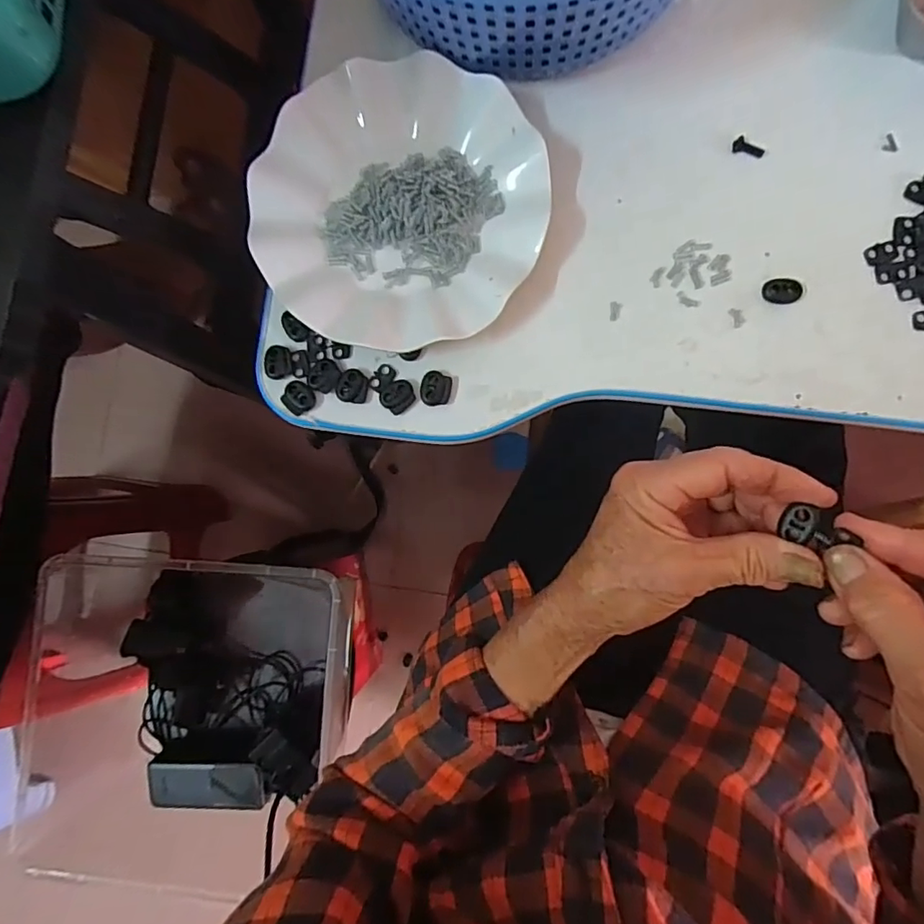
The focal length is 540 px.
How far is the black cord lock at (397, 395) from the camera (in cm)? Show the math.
Opposite edges: (379, 397), (416, 397)
Real span ≈ 2.3 cm
Span in pixels = 416 − 379 = 37 px
Depth = focal length × real span / span in pixels = 540 × 2.3 / 37 = 33.6 cm
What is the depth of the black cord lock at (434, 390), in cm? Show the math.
Opposite edges: (435, 370), (435, 406)
Real span ≈ 2.2 cm
Span in pixels = 406 − 370 = 36 px
Depth = focal length × real span / span in pixels = 540 × 2.2 / 36 = 33.0 cm
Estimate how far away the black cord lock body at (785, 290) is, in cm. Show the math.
Opposite edges: (761, 291), (803, 291)
Real span ≈ 2.5 cm
Span in pixels = 803 − 761 = 42 px
Depth = focal length × real span / span in pixels = 540 × 2.5 / 42 = 32.1 cm
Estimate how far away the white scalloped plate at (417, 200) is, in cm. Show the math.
Opposite edges: (249, 200), (552, 200)
Real span ≈ 19.1 cm
Span in pixels = 552 − 249 = 303 px
Depth = focal length × real span / span in pixels = 540 × 19.1 / 303 = 34.0 cm
